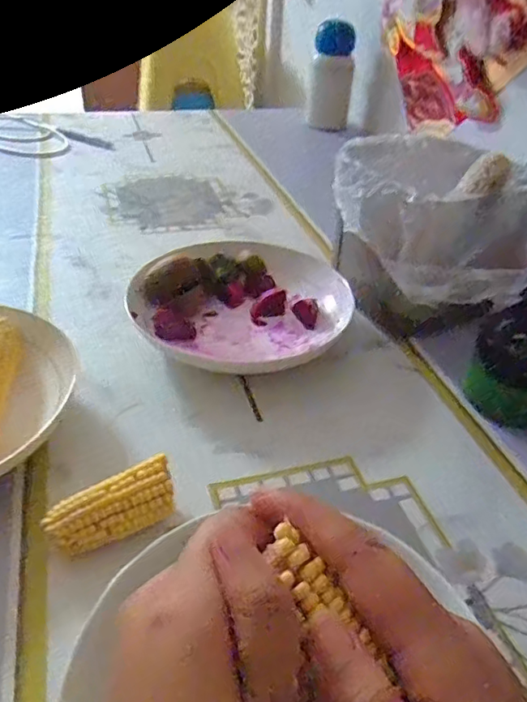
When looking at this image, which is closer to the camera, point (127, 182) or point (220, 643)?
point (220, 643)

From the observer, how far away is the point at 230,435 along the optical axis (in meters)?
0.423

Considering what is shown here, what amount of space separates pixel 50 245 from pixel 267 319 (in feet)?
0.967

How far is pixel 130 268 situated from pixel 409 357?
1.019 feet

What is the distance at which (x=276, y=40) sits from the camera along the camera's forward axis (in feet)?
4.733

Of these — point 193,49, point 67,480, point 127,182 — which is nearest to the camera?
point 67,480

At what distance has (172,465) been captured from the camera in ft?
1.304

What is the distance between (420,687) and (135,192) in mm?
720

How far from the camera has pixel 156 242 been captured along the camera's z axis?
2.141 ft

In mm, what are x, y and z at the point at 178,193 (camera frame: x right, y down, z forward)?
(-120, -223, 776)

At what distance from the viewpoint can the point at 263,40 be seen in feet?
4.848

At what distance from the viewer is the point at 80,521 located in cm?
31.8

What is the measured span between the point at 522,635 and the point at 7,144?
3.143 ft

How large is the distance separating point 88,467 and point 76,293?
238 millimetres

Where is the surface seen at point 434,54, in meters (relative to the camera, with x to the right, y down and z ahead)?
(0.251, -0.434, 0.805)

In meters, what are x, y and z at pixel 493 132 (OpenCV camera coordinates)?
(0.317, -0.301, 0.757)

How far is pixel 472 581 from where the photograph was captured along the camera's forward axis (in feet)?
1.097

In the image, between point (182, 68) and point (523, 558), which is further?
point (182, 68)

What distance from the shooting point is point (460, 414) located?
17.90 inches

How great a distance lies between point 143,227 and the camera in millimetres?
692

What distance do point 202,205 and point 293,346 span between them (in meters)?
0.336

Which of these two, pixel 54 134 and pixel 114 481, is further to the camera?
pixel 54 134

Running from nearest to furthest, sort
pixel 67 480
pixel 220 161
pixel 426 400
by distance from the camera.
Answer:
1. pixel 67 480
2. pixel 426 400
3. pixel 220 161
